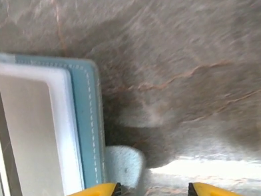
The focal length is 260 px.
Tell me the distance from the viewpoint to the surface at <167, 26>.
107 mm.

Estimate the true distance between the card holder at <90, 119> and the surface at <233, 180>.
68 mm.

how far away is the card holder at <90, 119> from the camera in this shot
111 mm.

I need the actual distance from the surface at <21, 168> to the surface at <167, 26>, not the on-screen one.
113 mm.

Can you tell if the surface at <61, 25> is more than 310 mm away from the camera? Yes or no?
No.

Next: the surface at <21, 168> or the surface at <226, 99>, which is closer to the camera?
The surface at <226, 99>.

